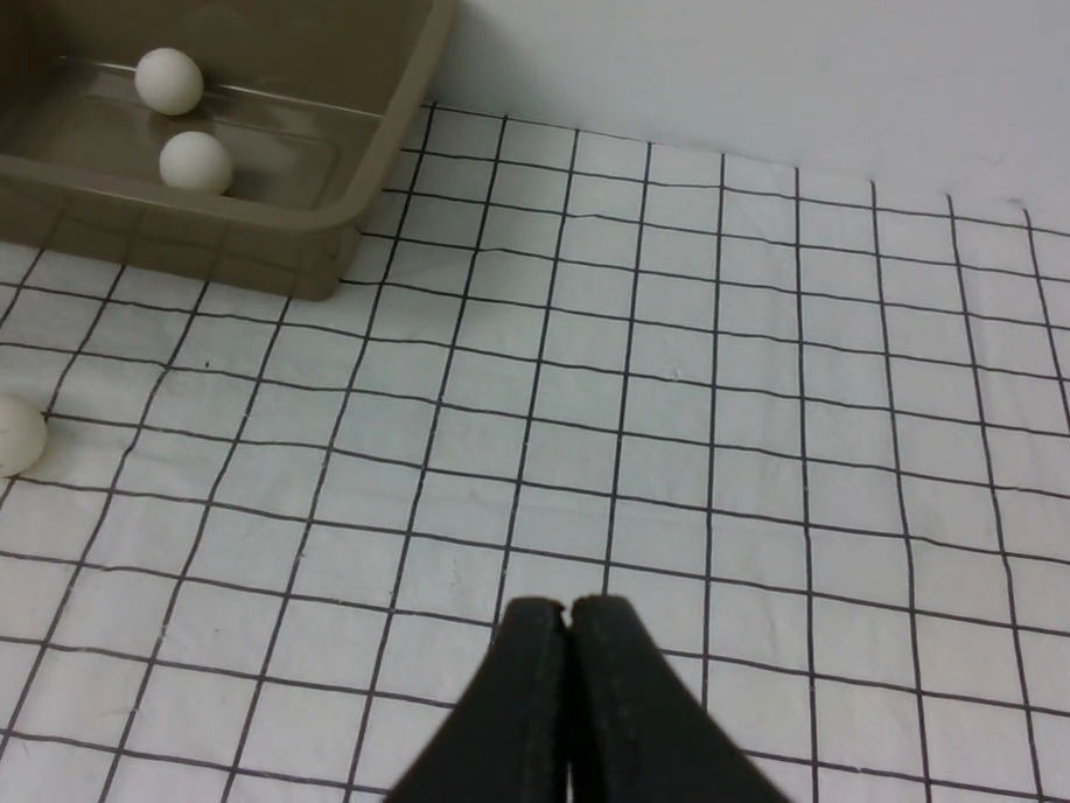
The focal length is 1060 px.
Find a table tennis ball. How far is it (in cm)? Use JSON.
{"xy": [168, 75], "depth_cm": 65.6}
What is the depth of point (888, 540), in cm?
51.7
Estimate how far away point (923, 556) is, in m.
0.513
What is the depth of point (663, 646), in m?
0.475
